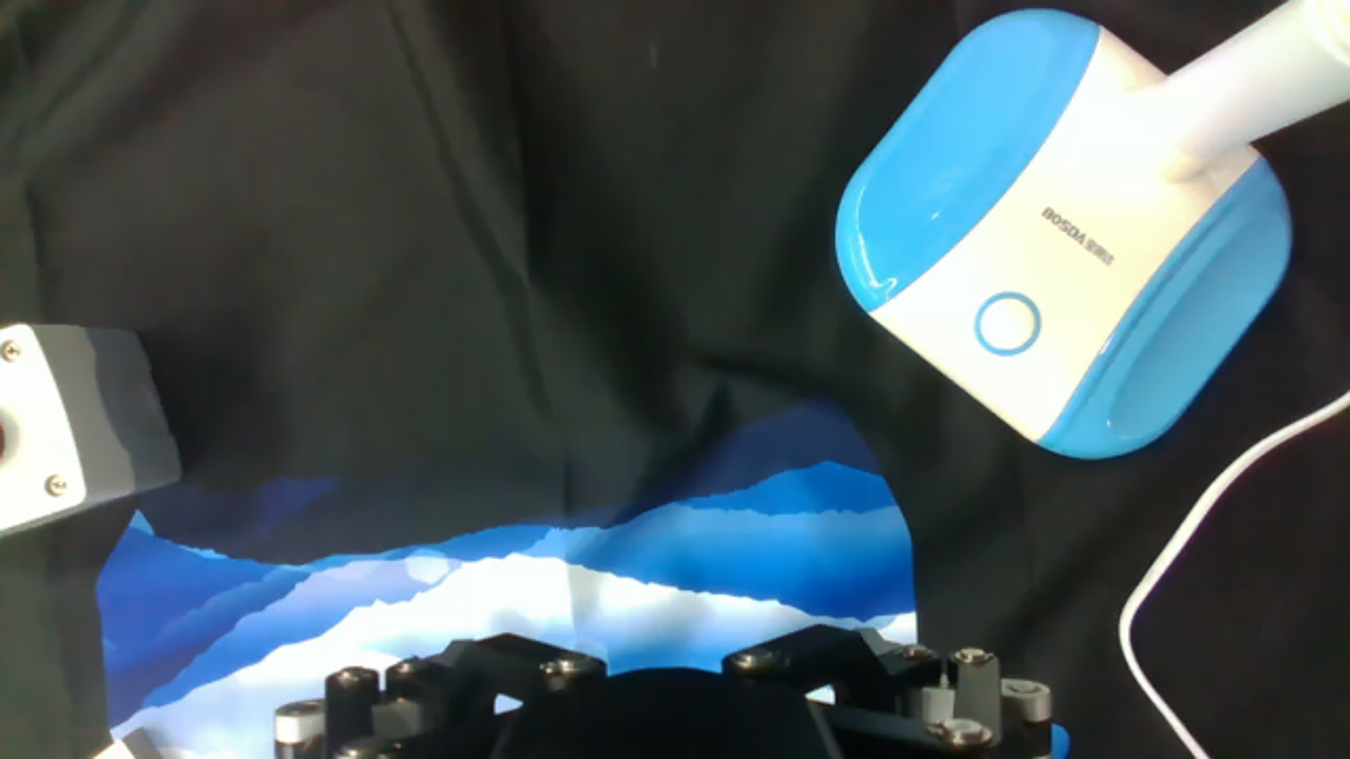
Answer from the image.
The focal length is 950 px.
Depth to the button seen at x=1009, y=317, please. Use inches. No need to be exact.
Around 15 inches
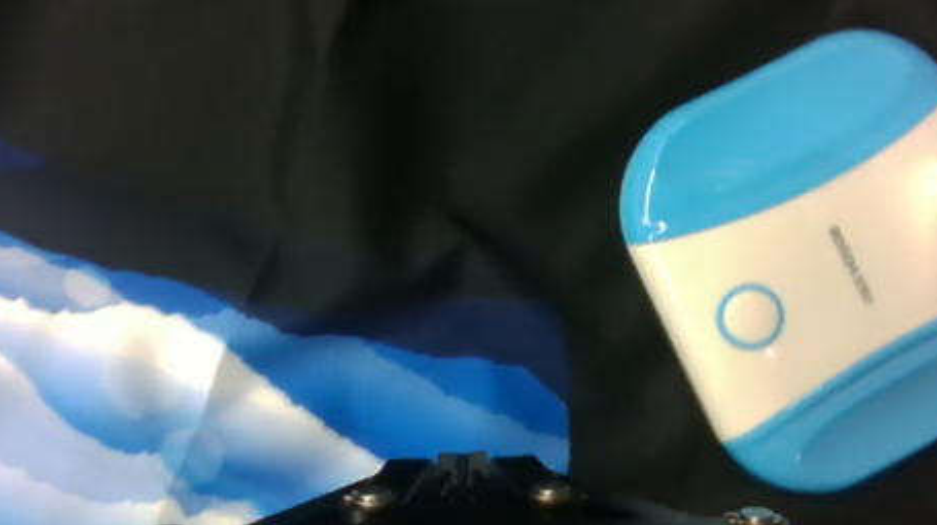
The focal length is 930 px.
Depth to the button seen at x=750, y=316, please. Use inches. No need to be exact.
Around 15 inches
